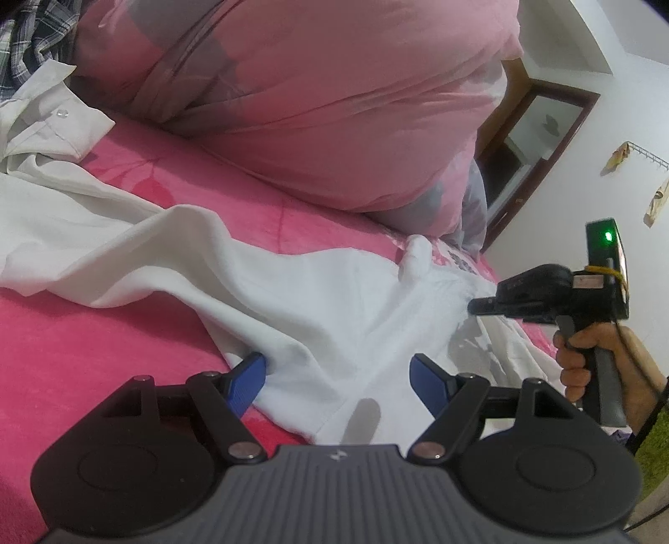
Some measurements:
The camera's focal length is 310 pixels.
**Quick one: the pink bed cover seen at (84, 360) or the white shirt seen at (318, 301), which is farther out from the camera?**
the white shirt

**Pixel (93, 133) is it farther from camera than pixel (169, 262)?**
yes

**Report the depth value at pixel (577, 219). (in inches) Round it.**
approx. 54 in

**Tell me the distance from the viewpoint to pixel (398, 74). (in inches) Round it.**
approx. 10 in

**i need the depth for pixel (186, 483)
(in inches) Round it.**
approx. 2 in

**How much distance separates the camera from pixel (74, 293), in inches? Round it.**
approx. 4 in

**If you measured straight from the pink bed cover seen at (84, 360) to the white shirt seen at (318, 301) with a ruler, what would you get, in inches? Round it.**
approx. 6 in

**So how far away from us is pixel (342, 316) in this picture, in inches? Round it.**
approx. 8 in

